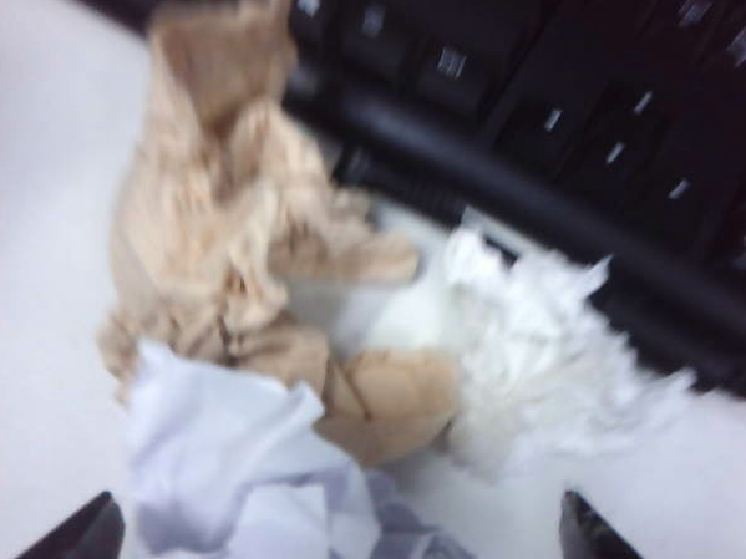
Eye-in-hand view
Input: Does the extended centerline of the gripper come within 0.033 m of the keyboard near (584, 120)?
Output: no
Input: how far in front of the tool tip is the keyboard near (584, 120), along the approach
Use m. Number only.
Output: 0.095
